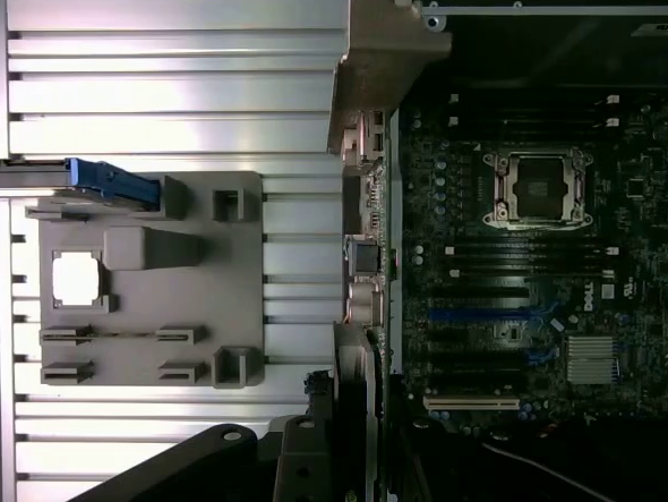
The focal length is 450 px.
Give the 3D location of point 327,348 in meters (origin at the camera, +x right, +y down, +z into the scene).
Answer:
(-0.006, 0.095, 0.434)

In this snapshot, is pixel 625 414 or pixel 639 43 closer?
pixel 639 43

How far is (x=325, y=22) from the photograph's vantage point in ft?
1.415

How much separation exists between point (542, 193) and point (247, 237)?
0.918 ft

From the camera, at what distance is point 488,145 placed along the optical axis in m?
0.414

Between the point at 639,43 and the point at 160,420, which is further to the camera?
the point at 160,420

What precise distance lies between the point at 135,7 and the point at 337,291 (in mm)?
342

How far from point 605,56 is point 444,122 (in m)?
0.131

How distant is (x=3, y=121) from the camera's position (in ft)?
1.442

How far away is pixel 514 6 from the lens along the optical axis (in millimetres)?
267

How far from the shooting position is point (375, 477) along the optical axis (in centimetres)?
12.1

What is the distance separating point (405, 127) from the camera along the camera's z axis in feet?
1.360

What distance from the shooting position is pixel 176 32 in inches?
17.16

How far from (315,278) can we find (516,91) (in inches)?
10.07

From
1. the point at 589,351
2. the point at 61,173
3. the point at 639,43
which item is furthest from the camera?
the point at 589,351

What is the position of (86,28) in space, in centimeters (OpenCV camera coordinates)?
(-24.4, -21.9, 43.9)

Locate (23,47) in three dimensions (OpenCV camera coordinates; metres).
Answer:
(-0.309, -0.203, 0.441)

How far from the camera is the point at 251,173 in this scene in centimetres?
43.1

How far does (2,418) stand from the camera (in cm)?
43.9

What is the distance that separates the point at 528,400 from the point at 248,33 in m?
0.440

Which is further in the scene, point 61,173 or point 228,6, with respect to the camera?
point 228,6

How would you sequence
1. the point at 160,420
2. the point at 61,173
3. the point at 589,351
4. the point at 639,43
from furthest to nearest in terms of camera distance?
the point at 160,420 → the point at 589,351 → the point at 639,43 → the point at 61,173

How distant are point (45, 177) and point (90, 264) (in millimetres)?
154
